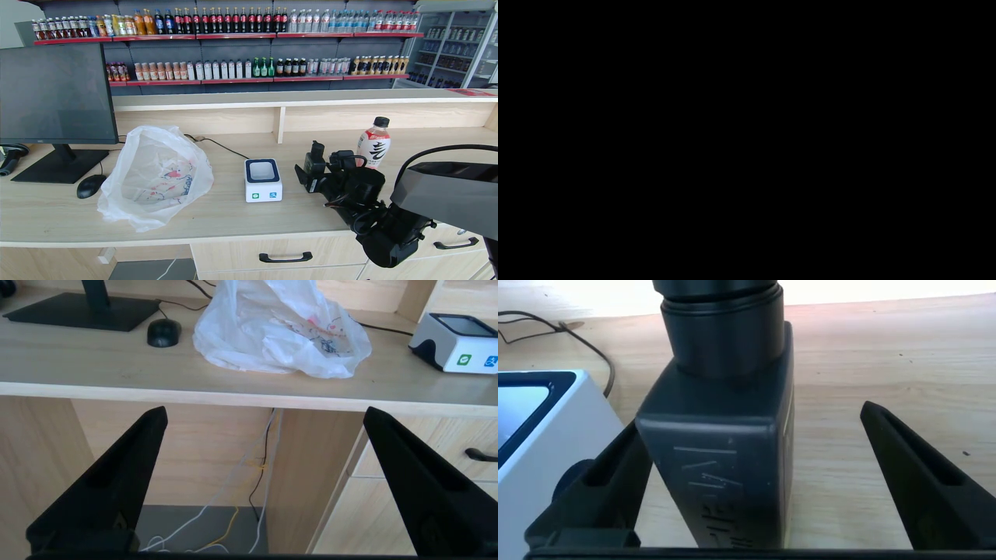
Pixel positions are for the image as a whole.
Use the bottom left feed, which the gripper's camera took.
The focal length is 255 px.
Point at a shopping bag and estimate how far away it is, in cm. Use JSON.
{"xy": [281, 327], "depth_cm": 30.8}
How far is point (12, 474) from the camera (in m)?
0.669
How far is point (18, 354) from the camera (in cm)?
35.8
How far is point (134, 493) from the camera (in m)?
0.090
